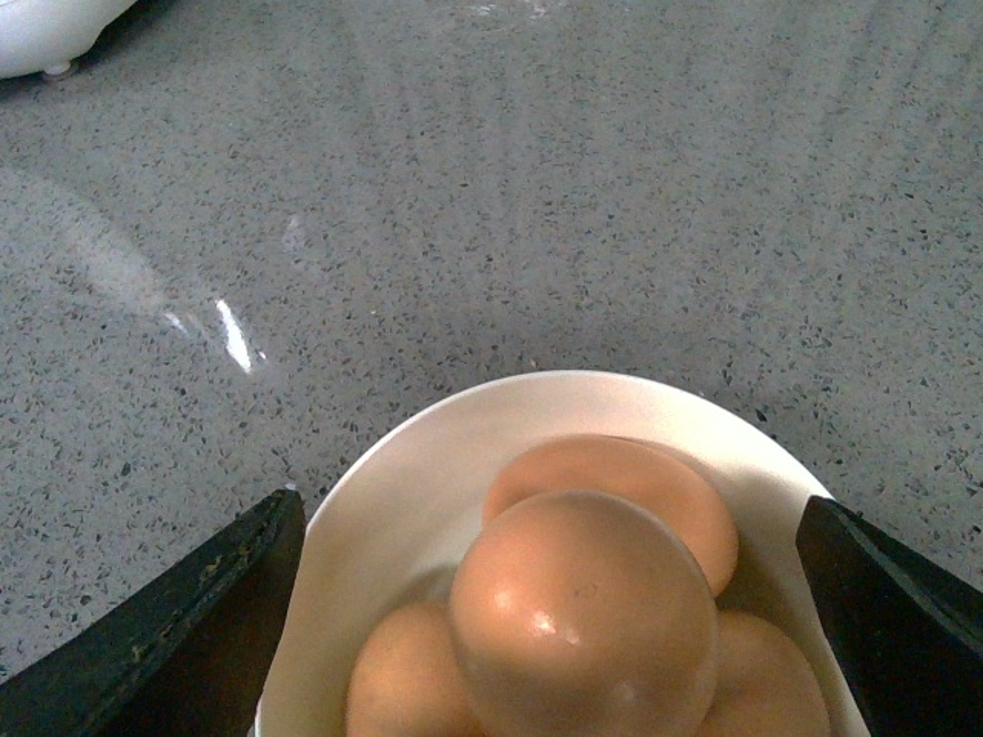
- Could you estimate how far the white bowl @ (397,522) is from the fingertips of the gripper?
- 5.0 cm
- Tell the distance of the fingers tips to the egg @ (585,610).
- 2.3 cm
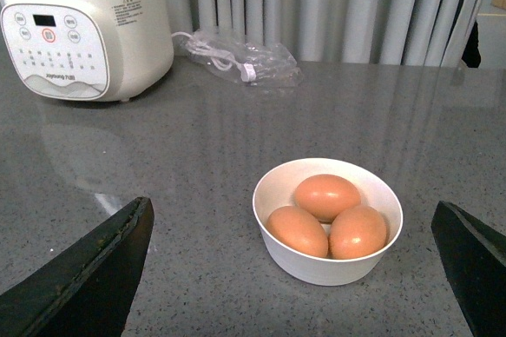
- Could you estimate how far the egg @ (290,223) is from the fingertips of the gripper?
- 17.2 cm
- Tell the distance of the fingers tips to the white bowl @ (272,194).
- 21.1 cm
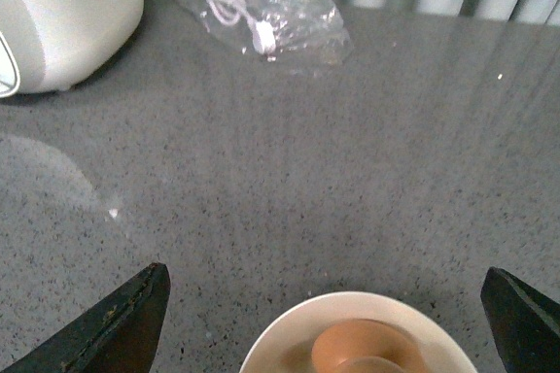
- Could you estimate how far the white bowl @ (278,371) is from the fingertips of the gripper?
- 11.8 cm
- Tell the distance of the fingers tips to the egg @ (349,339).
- 10.6 cm
